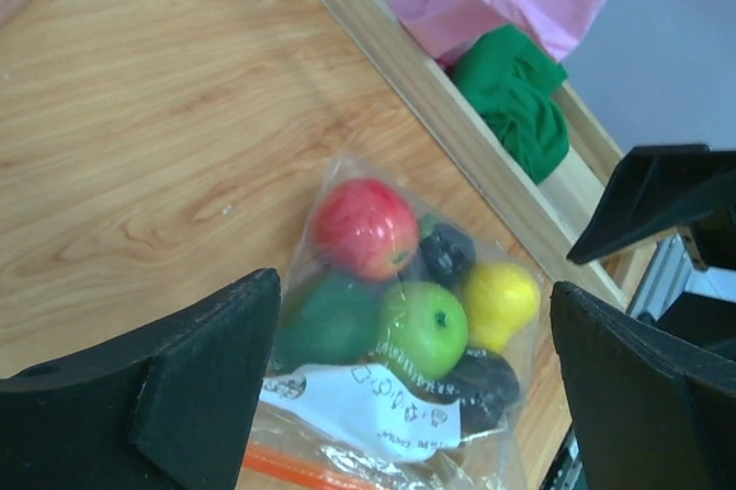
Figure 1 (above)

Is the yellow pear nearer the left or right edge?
right
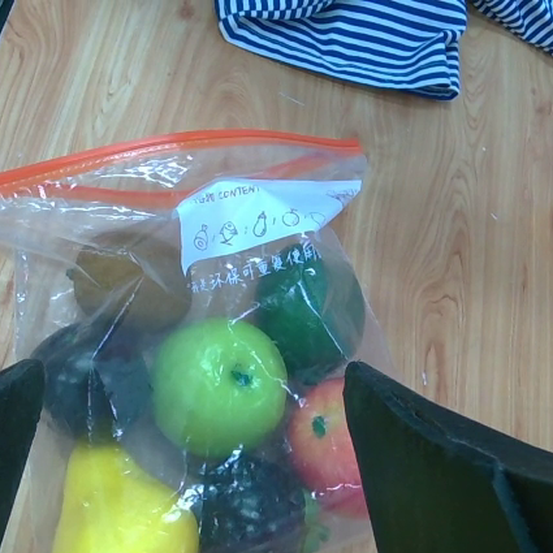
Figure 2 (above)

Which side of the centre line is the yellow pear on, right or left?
left
